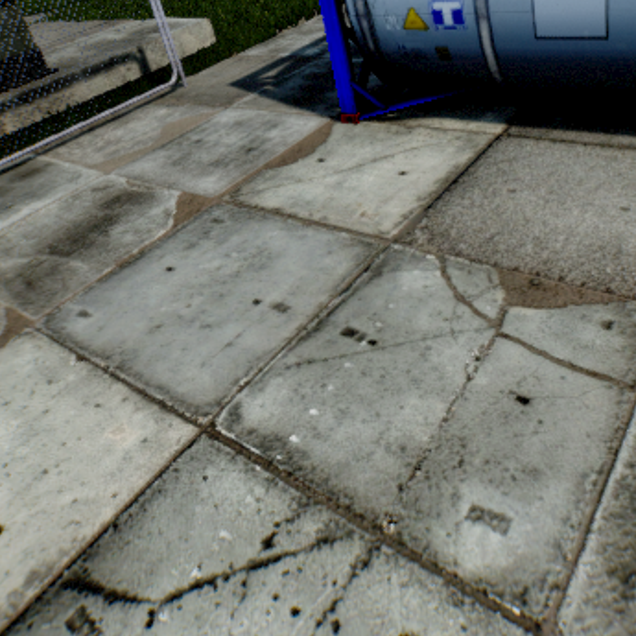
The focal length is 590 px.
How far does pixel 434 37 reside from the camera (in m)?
5.29

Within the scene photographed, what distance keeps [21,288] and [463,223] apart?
3768mm

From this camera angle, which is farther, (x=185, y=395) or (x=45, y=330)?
(x=45, y=330)

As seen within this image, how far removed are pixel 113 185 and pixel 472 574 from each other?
5.52m

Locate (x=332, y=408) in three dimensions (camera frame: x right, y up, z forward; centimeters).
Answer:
(9, -47, 344)

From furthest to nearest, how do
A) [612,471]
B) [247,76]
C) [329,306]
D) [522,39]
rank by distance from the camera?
[247,76] → [522,39] → [329,306] → [612,471]

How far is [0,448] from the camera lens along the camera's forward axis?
3.80 m

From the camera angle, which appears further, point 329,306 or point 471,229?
point 471,229

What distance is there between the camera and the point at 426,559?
107 inches

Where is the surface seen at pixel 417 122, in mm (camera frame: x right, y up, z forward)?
(1101, 2173, 6189)

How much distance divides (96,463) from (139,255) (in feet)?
7.18

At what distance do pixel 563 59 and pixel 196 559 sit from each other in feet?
15.2

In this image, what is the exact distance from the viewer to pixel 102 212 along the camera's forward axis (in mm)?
6053

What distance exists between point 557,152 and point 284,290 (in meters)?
2.82

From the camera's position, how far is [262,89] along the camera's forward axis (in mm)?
8209

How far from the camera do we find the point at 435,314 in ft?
12.6

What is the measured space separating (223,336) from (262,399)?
0.70 meters

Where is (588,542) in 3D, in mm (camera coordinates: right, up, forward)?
(1129, -902, 2598)

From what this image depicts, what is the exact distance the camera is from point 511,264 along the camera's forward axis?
4.03 meters

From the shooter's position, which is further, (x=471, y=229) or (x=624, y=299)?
(x=471, y=229)

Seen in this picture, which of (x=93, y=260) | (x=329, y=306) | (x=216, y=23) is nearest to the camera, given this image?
(x=329, y=306)

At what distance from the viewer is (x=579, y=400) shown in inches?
122

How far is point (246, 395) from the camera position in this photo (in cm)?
367
